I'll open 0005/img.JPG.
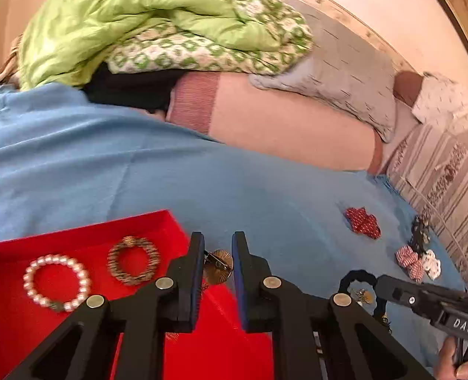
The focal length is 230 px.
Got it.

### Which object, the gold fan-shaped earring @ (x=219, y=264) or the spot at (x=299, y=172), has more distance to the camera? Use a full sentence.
Of the gold fan-shaped earring @ (x=219, y=264) and the spot at (x=299, y=172), the one sitting further away is the spot at (x=299, y=172).

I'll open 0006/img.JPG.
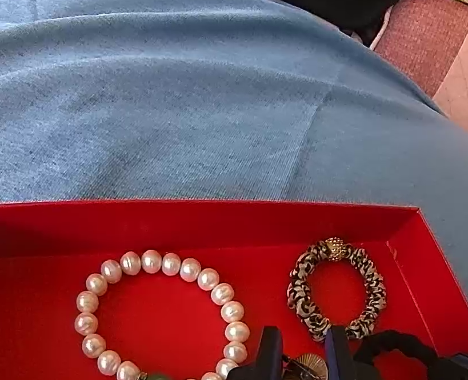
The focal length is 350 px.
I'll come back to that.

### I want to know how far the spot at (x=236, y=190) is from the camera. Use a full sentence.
The spot at (x=236, y=190) has a depth from the camera of 20.2 centimeters.

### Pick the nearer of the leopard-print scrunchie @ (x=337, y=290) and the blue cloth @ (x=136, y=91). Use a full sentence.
Out of the leopard-print scrunchie @ (x=337, y=290) and the blue cloth @ (x=136, y=91), closest to the camera is the leopard-print scrunchie.

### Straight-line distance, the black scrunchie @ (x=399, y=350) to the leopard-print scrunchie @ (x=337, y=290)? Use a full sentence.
The straight-line distance between the black scrunchie @ (x=399, y=350) and the leopard-print scrunchie @ (x=337, y=290) is 4.6 centimeters.

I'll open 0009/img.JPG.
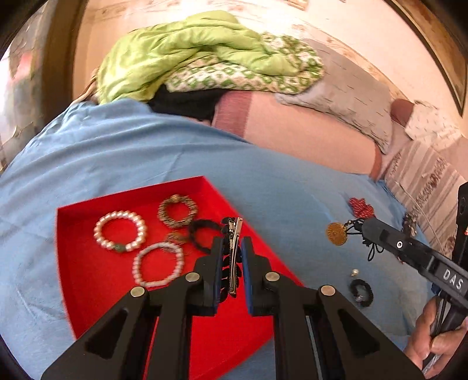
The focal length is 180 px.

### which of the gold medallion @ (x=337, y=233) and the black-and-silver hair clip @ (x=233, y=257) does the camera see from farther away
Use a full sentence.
Of the gold medallion @ (x=337, y=233) and the black-and-silver hair clip @ (x=233, y=257), the one with the larger depth is the gold medallion.

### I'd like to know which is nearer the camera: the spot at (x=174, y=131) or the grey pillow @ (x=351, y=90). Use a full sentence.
Looking at the spot at (x=174, y=131) and the grey pillow @ (x=351, y=90), the camera sits closer to the spot at (x=174, y=131).

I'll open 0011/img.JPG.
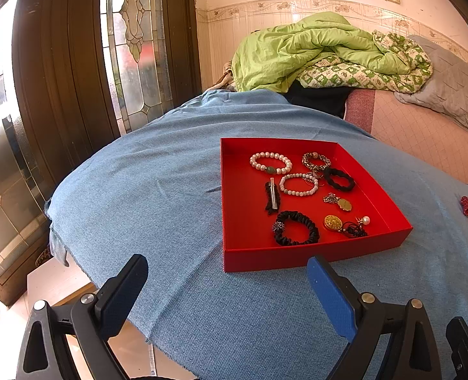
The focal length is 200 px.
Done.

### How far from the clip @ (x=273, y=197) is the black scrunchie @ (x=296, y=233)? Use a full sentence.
A string stretched from the black scrunchie @ (x=296, y=233) to the clip @ (x=273, y=197) would measure 5.8 centimeters.

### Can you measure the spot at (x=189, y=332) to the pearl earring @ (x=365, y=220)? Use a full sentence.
The distance from the spot at (x=189, y=332) to the pearl earring @ (x=365, y=220) is 24.0 centimeters.

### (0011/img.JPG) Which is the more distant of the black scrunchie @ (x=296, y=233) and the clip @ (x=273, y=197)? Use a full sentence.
In terms of distance to the camera, between the black scrunchie @ (x=296, y=233) and the clip @ (x=273, y=197) the larger belongs to the clip.

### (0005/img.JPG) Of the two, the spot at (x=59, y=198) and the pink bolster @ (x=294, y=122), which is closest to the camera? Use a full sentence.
Looking at the spot at (x=59, y=198) and the pink bolster @ (x=294, y=122), the camera sits closer to the spot at (x=59, y=198).

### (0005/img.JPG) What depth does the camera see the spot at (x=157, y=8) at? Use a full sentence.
The spot at (x=157, y=8) sits 40.6 centimeters from the camera.

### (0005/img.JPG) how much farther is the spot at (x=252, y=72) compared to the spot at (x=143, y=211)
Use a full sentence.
Measured from the camera, the spot at (x=252, y=72) sits behind the spot at (x=143, y=211) by 25.8 centimeters.

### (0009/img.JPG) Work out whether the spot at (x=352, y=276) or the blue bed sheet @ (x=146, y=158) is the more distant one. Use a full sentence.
Ranking the spot at (x=352, y=276) and the blue bed sheet @ (x=146, y=158) by depth, the farther comes out as the blue bed sheet @ (x=146, y=158).

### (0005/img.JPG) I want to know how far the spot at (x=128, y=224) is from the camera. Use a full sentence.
The z-distance from the camera to the spot at (x=128, y=224) is 23.3 centimeters.

